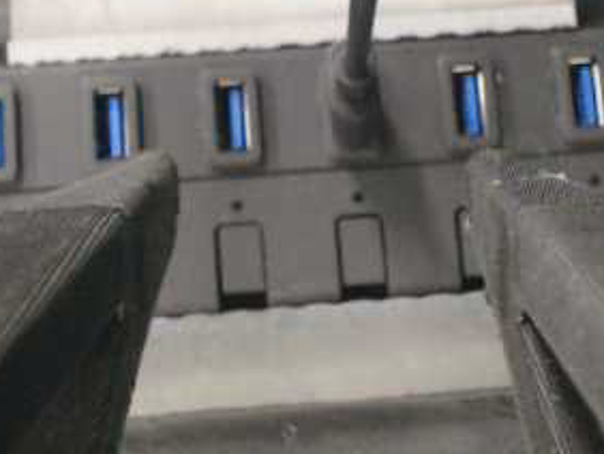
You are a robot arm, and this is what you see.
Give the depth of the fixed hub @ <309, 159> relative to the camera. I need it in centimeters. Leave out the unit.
24.0

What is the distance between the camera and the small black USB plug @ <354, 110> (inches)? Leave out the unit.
9.0

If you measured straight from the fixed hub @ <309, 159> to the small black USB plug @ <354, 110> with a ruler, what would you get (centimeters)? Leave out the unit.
1.6

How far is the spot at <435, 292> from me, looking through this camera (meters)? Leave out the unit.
0.238

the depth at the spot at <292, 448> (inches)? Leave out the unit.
9.5

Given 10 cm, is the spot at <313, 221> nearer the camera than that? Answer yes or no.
no

